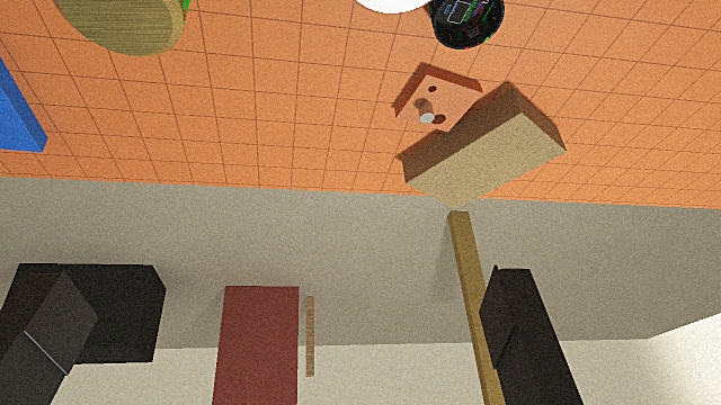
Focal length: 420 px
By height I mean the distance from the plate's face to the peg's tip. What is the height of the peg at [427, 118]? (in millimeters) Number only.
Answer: 16
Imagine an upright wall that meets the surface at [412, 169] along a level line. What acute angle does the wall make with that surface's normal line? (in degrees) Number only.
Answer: 90
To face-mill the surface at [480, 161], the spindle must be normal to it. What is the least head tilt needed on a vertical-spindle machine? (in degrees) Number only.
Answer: 0
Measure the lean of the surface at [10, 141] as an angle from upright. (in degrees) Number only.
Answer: 90
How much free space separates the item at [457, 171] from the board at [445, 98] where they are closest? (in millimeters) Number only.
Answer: 10
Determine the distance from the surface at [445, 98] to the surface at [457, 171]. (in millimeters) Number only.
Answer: 99
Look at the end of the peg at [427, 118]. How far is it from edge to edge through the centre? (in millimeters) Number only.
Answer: 14
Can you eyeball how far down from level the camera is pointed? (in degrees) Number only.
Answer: 32
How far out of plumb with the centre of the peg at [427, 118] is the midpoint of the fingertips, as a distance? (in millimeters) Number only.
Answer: 222
